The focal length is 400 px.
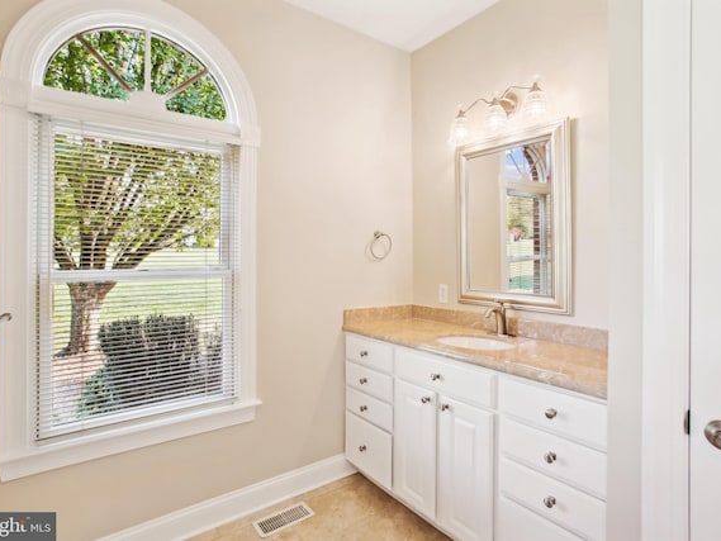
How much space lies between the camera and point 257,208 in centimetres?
212

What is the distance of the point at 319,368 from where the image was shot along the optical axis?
92.6 inches

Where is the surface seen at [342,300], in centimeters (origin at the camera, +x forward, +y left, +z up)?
(243, 10, -18)

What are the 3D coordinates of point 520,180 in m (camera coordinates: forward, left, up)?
(2.04, -0.83, 0.46)

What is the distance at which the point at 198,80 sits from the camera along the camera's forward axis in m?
2.02

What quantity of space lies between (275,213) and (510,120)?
52.4 inches

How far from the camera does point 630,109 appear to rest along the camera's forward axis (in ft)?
3.34

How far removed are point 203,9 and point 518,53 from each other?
1.58 meters

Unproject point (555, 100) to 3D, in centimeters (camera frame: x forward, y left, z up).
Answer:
(188, -93, 81)

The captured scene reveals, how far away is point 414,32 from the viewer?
2470mm

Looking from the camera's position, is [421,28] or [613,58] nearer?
[613,58]

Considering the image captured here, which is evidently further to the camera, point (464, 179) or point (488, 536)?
point (464, 179)

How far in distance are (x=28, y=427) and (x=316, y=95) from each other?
6.73 feet

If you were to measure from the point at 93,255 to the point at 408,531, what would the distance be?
1.91 meters

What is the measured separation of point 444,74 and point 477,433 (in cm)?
206

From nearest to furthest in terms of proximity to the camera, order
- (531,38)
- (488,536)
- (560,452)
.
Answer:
(560,452) → (488,536) → (531,38)

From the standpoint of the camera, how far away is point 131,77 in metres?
1.87

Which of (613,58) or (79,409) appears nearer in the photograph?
(613,58)

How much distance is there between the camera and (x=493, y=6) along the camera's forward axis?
2.17 metres

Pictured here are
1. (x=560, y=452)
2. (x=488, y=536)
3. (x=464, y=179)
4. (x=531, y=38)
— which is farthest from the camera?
(x=464, y=179)

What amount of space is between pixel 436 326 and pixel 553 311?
688 mm

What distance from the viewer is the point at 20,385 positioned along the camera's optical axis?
159 cm

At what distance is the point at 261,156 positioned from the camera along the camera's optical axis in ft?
6.98
